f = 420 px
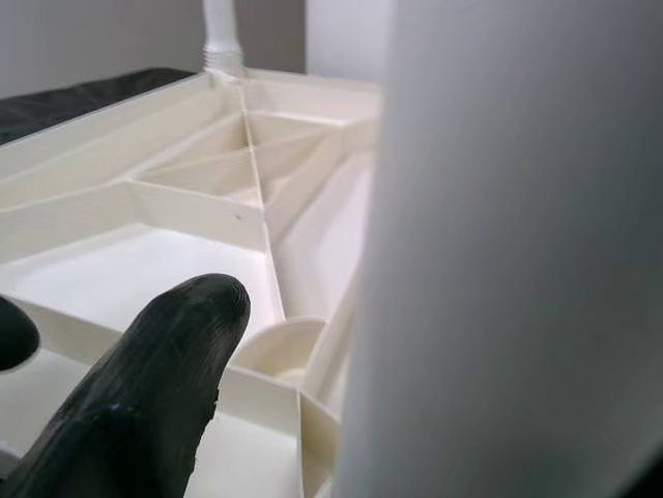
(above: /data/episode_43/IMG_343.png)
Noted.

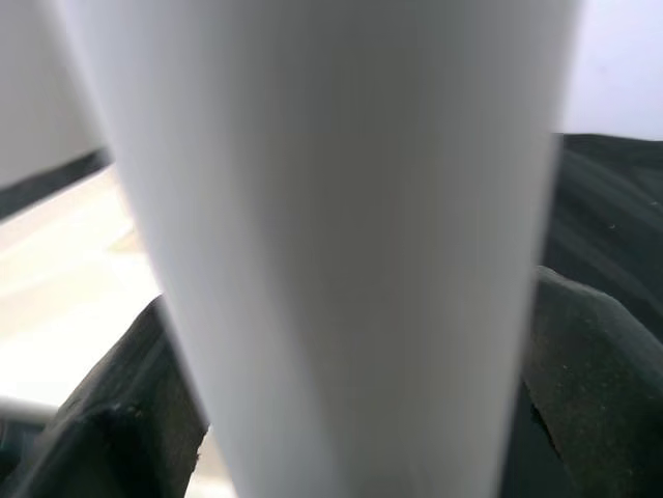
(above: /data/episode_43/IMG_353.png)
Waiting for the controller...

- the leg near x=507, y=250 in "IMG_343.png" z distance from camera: 5.0 centimeters.
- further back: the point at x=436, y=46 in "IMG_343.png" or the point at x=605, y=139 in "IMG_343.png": The point at x=436, y=46 in "IMG_343.png".
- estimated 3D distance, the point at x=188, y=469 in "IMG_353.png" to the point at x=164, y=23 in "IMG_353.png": 7.1 centimeters.
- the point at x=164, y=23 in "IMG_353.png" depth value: 6.2 centimeters.
